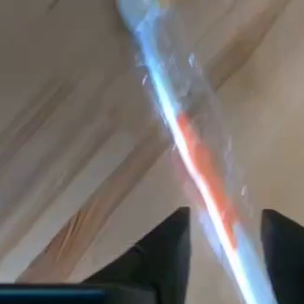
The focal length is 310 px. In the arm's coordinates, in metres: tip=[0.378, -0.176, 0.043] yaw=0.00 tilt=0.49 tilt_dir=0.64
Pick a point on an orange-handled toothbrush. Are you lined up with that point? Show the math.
Orange-handled toothbrush: at (196, 161)
Where the gripper would land: (199, 213)
Error right in the picture ≈ -0.002 m
Error up in the picture ≈ 0.022 m
Picture right, in the arm's axes = (cos(yaw), sin(yaw)) = (cos(0.00), sin(0.00)) = (1.000, 0.000)
Picture up, in the arm's axes = (-sin(yaw), cos(yaw)) = (0.000, 1.000)
Move = error right · picture right + error up · picture up = -0.002 · (1.000, 0.000) + 0.022 · (0.000, 1.000) = (-0.002, 0.022) m
Goal = tip + move = (0.378, -0.176) + (-0.002, 0.022) = (0.376, -0.154) m
Distance to move = √((-0.002)² + 0.022²) = 0.022 m
Lined up (within 0.02 m)? 0.022 ≥ 0.02, so no
